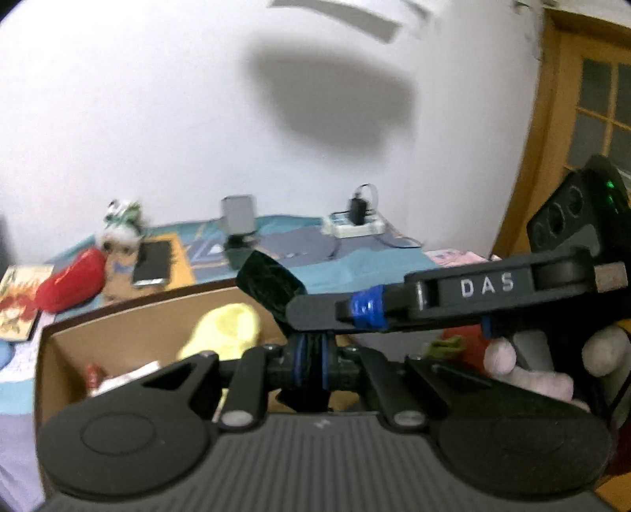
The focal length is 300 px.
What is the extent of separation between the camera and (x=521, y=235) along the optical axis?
1.442m

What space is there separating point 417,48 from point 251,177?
61.8 cm

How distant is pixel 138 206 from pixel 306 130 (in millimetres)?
434

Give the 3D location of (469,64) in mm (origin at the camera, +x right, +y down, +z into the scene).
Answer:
(515, -708, 785)

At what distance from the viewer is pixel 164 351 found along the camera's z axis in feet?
1.037

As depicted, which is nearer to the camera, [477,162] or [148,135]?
[148,135]

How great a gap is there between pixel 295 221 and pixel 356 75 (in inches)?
16.80

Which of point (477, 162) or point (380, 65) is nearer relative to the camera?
point (380, 65)

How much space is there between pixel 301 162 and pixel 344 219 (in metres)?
0.195

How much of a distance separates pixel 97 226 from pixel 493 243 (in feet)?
5.781

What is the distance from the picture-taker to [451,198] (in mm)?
1077

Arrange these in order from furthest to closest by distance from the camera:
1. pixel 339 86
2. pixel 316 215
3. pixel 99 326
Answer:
pixel 316 215
pixel 339 86
pixel 99 326

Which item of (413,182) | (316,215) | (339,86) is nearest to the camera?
(339,86)

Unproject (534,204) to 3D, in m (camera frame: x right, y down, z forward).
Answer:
(1.174, -0.324, 1.336)

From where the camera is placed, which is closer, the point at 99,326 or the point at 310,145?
the point at 99,326

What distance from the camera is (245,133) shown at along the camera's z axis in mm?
600

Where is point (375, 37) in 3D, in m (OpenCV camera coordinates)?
(0.130, -0.592, 0.601)

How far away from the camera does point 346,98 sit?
2.186ft

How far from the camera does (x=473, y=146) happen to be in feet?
3.278

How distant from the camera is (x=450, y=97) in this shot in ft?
2.695

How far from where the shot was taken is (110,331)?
258 mm

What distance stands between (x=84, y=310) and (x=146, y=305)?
0.234m

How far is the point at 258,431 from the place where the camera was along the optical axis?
5.5 centimetres
